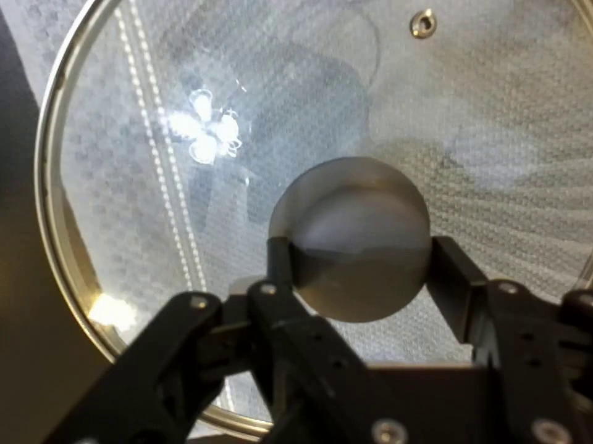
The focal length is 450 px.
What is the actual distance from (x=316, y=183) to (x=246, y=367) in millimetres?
74

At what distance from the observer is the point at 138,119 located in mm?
246

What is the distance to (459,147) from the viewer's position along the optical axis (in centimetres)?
26.1

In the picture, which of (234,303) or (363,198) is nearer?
(234,303)

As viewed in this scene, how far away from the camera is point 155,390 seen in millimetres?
86

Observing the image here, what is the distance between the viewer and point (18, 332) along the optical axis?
0.305m

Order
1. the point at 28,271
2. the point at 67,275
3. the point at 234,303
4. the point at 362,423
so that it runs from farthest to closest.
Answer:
the point at 28,271, the point at 67,275, the point at 234,303, the point at 362,423

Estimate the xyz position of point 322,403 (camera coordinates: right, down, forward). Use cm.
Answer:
(0.4, 3.2, 7.9)

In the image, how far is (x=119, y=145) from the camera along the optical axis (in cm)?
25.2

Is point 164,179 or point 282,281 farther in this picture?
point 164,179

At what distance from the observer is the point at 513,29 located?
0.236 m

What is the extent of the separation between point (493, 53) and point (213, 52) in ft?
0.478

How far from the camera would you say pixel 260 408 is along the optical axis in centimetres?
33.6

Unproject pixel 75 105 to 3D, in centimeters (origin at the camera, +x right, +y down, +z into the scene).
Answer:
(-12.0, -6.3, 24.1)

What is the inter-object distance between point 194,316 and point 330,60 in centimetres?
17.3

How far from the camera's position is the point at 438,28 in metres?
0.234

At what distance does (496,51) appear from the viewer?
0.240 meters

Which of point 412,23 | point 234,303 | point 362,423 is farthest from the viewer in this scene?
point 412,23

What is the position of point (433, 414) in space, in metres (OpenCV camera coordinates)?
(0.025, 0.036, 0.085)

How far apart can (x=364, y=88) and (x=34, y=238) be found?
8.56 inches

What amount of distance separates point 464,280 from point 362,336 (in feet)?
0.621

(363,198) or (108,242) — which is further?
(108,242)

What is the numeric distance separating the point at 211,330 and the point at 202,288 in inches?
7.38
